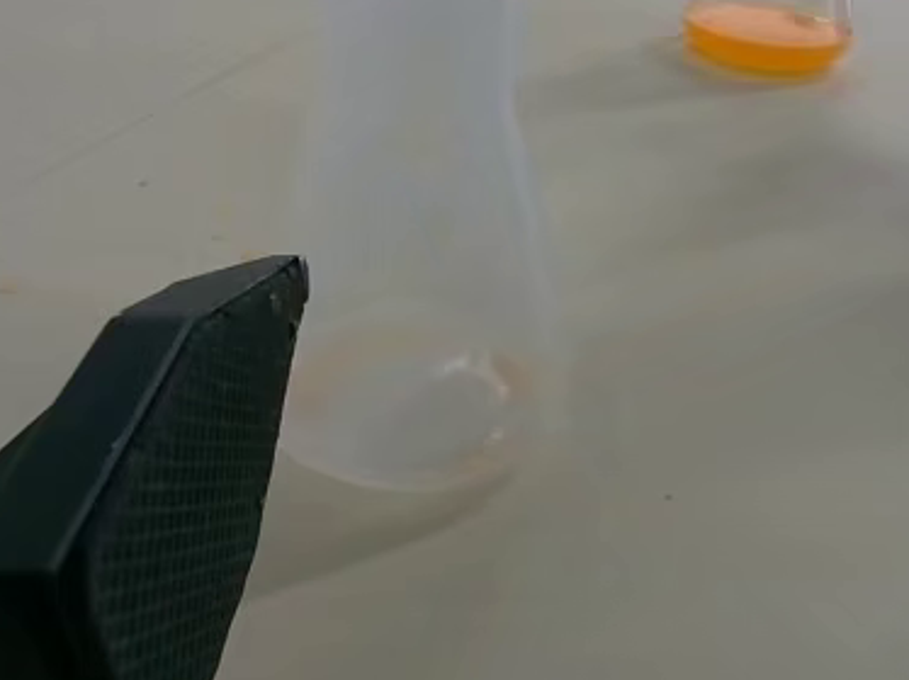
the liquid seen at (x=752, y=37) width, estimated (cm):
3.8
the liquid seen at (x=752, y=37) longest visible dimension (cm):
9.0
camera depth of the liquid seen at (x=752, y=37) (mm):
513
